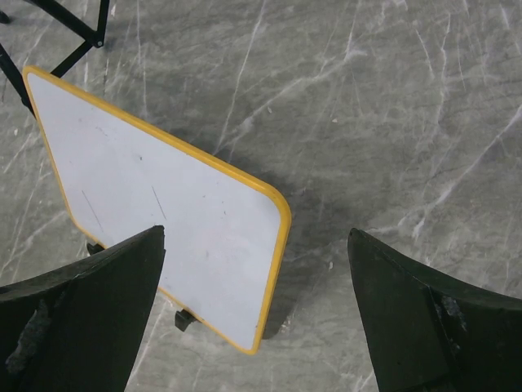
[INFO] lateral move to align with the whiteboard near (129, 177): Left: 11.8 cm
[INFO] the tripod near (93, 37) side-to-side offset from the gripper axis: Left: 23.8 cm
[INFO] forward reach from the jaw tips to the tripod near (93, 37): 36.4 cm
